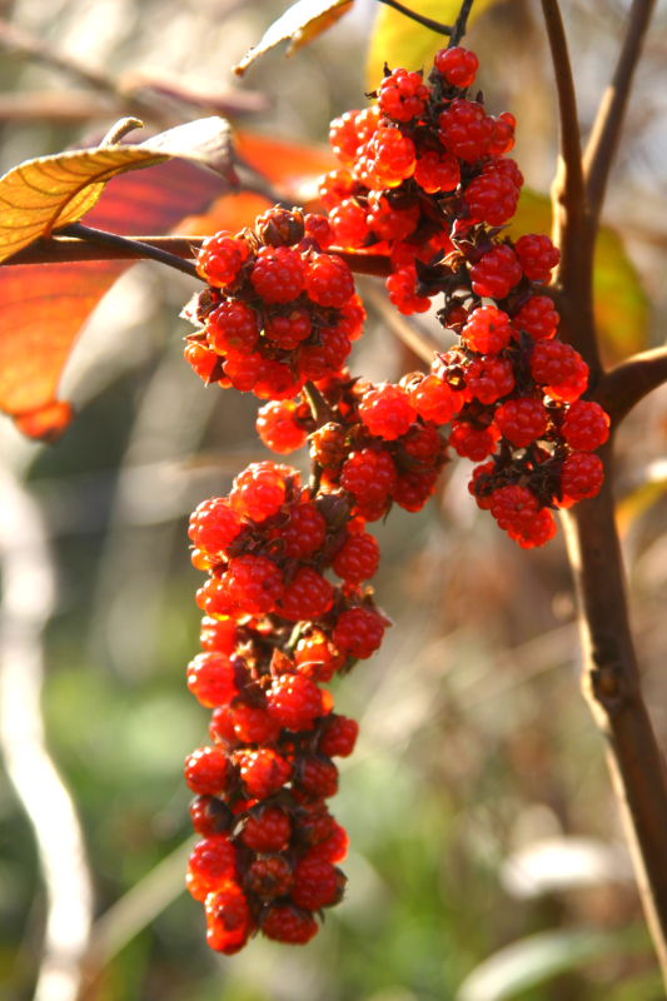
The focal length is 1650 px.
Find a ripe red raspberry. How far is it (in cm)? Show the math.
Location: (228, 920)
Edge pixels: (227, 955), (229, 882)
Size in pixels = sqrt((229 - 227)**2 + (955 - 882)**2) = 73 px
Actual size ~ 1.1 cm
Depth = focal length * actual size / size in pixels = 1650 * 1.1 / 73 = 24.9 cm
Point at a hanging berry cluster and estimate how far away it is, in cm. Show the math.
Location: (361, 466)
Edge pixels: (223, 947), (467, 53)
Size in pixels = sqrt((467 - 223)**2 + (947 - 53)**2) = 927 px
Actual size ~ 14.0 cm
Depth = focal length * actual size / size in pixels = 1650 * 14.0 / 927 = 24.9 cm
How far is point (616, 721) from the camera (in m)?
0.279
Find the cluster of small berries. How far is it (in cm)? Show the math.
Location: (275, 698)
Edge pixels: (242, 946), (287, 466)
Size in pixels = sqrt((287 - 242)**2 + (946 - 466)**2) = 482 px
Actual size ~ 7.4 cm
Depth = focal length * actual size / size in pixels = 1650 * 7.4 / 482 = 25.3 cm
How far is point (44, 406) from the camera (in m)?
0.314
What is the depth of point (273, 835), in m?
0.250
